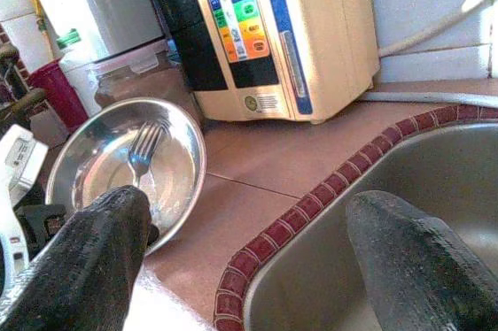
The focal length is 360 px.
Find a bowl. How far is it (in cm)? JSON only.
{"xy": [92, 165], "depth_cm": 36.0}
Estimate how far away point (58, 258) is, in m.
0.064
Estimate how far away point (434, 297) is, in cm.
6.3
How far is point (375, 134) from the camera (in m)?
0.364
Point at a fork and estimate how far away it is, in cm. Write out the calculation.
Pixel: (149, 135)
Edges: (133, 172), (154, 122)
Span in the image = √((154 − 133)² + (172 − 122)²) = 54 px
Physical span ≈ 5.4 cm
Depth = focal length × physical span ÷ span in the image = 360 × 5.4 ÷ 54 = 36.0 cm
